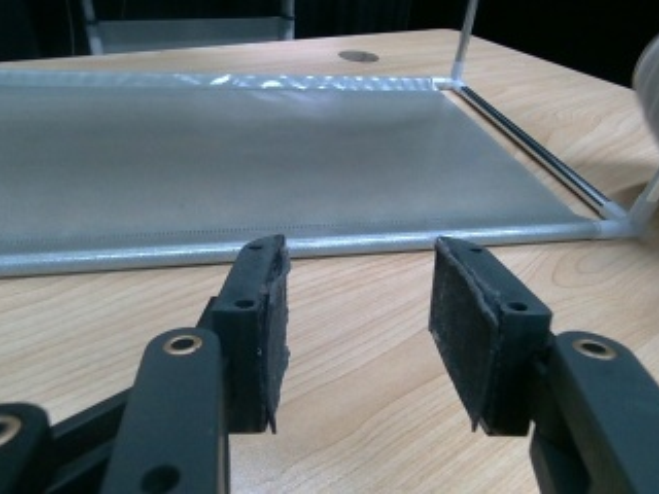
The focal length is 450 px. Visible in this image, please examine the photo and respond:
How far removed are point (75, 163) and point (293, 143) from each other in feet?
0.49

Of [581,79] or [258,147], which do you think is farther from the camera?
[581,79]

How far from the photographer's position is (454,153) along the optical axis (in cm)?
35.3

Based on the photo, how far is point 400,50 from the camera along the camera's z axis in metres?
0.59

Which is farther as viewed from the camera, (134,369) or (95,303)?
(95,303)

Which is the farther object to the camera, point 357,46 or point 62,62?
point 357,46

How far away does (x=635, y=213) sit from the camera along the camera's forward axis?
0.916 feet

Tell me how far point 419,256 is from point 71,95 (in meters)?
0.32

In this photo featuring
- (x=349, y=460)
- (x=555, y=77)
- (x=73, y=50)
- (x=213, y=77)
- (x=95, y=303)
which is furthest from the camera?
(x=73, y=50)

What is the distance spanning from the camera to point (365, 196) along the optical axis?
28.9 centimetres

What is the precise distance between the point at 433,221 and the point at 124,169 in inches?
7.82

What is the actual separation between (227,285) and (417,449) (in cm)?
11.3

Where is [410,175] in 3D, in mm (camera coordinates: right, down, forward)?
(57, -50, 316)

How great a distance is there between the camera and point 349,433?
16.1 centimetres

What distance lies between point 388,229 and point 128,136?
203 millimetres

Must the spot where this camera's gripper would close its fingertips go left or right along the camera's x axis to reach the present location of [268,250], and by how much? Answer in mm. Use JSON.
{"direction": "left", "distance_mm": 20}

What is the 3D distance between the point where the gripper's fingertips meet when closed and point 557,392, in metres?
0.06

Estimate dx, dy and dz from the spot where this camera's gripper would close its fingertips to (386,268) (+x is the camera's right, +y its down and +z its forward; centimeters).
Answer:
(2.3, 0.4, 12.3)

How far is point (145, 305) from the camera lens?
198 millimetres

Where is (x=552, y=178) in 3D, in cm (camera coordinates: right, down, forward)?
(16.6, -5.1, 33.6)

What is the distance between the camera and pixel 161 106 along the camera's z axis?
37.0 cm

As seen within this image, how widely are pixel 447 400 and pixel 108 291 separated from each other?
15.6cm

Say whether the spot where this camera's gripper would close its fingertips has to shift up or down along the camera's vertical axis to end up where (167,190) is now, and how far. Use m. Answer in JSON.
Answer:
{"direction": "up", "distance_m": 0.042}

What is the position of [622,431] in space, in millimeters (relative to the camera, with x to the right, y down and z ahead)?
(34, 22, 53)

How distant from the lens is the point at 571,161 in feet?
1.19

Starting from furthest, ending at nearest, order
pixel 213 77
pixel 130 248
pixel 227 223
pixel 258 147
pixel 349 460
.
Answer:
pixel 213 77, pixel 258 147, pixel 227 223, pixel 130 248, pixel 349 460

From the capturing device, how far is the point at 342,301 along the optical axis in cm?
21.3
